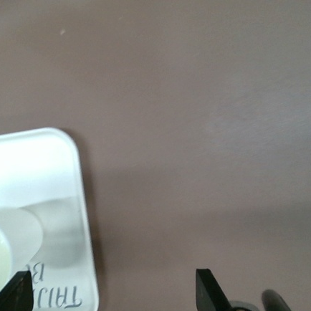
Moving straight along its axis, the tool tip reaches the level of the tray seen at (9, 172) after 15.6cm.
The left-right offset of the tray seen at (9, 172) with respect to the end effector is 12.7cm left.
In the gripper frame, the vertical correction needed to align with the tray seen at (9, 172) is 4.3cm up.
